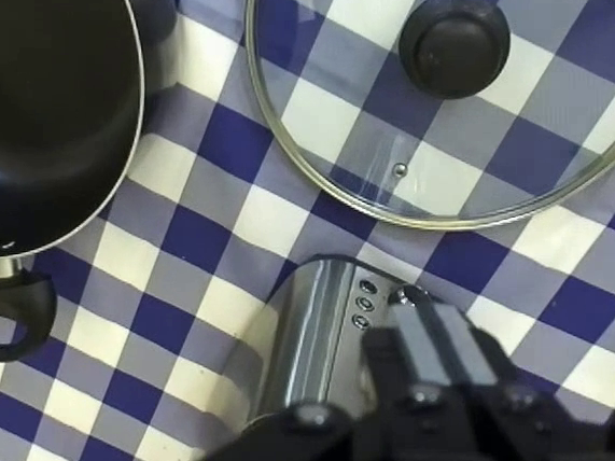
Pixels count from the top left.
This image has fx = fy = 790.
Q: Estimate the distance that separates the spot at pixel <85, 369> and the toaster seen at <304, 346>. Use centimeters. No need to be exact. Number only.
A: 26
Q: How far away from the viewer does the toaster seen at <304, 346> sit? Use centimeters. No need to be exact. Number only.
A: 47
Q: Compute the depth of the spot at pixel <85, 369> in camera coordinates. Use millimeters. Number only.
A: 644
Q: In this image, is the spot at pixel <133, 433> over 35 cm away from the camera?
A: yep
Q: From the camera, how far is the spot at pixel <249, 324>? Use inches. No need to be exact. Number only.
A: 24
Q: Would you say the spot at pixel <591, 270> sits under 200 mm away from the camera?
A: nope
